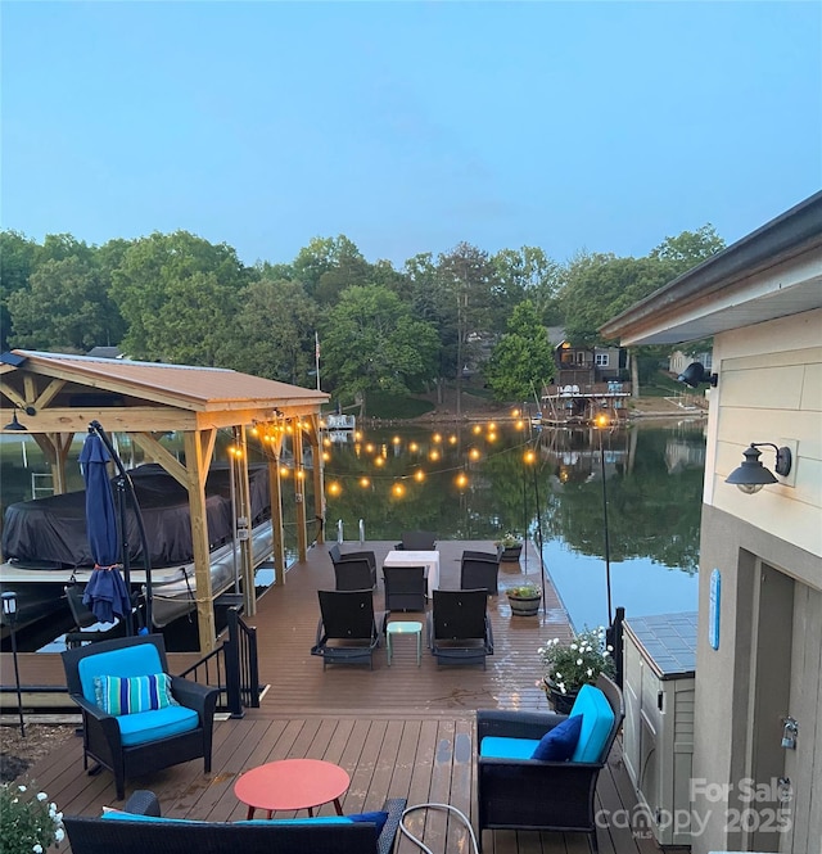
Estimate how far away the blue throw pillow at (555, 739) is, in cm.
330.5
